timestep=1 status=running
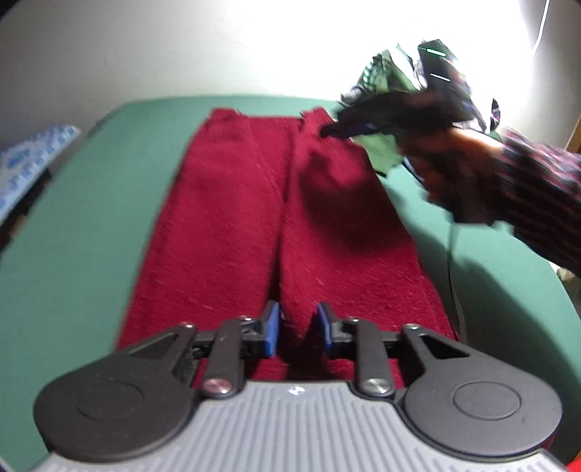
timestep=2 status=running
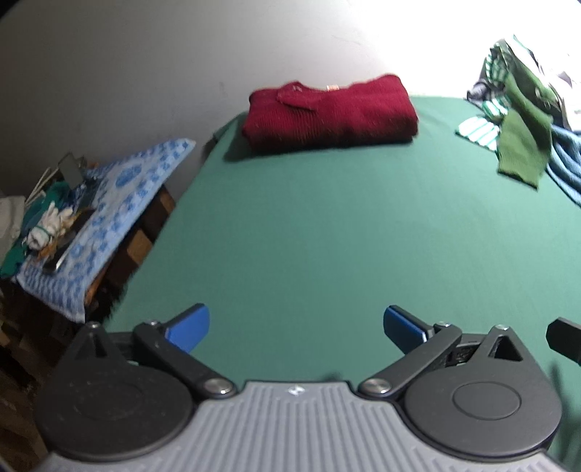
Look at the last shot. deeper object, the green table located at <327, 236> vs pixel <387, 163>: pixel <387, 163>
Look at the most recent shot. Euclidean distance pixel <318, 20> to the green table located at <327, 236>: 45.2 cm
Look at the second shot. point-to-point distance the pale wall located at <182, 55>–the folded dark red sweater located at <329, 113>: 40.5 cm
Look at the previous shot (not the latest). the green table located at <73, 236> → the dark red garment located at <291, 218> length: 23.9 cm
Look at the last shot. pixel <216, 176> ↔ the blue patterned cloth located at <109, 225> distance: 21.7 cm
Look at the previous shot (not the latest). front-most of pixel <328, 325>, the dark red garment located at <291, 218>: pixel <328, 325>
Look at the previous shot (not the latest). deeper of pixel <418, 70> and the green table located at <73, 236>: pixel <418, 70>
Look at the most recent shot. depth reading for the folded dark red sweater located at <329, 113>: 35.5 cm
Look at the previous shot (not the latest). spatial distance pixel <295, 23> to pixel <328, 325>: 60.7 cm
